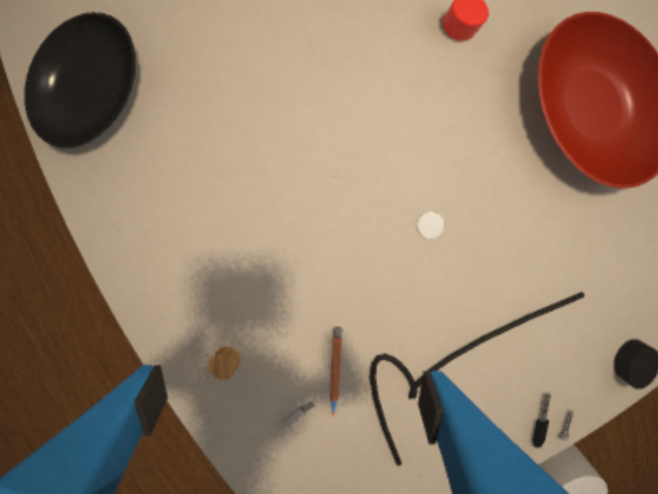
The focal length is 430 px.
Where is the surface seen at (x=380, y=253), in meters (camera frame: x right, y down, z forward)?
(0.042, 0.005, 0.344)

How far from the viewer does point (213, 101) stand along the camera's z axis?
33.4cm

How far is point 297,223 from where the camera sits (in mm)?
344

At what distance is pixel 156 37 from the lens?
1.076 feet

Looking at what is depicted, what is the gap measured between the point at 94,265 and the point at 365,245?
250 millimetres

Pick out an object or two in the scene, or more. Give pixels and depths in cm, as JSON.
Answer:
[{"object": "bowl", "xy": [79, 79], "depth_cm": 33.1}, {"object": "coin", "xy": [431, 225], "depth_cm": 33.8}, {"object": "plug", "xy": [295, 416], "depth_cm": 35.7}, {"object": "cylinder", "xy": [223, 362], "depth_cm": 34.0}, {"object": "pen", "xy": [335, 367], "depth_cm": 35.0}]

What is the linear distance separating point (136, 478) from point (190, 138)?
1.44m

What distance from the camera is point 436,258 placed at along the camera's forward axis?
13.50 inches

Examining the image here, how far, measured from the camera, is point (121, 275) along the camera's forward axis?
0.36 meters

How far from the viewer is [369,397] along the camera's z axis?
14.19 inches

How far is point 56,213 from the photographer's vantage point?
45.93 inches

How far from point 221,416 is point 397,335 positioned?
18.0cm

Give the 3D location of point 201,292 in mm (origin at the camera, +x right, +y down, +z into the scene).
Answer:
(-110, 39, 355)

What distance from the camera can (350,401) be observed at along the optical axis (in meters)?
0.36
